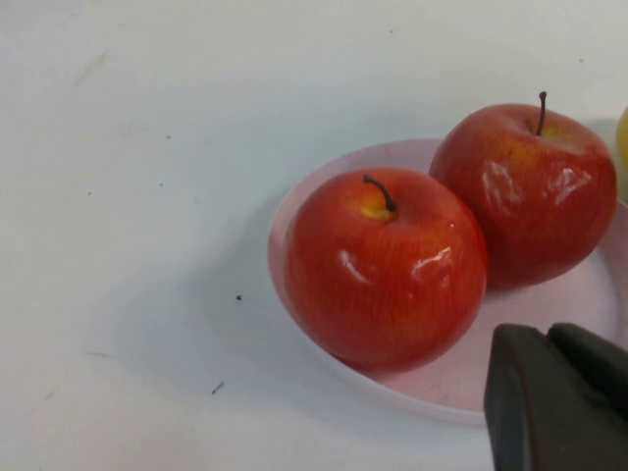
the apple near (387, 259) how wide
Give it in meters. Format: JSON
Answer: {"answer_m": 0.076}
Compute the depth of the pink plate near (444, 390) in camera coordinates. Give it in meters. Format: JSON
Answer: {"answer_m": 0.244}
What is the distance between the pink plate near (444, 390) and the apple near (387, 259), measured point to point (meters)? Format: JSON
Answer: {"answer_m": 0.075}
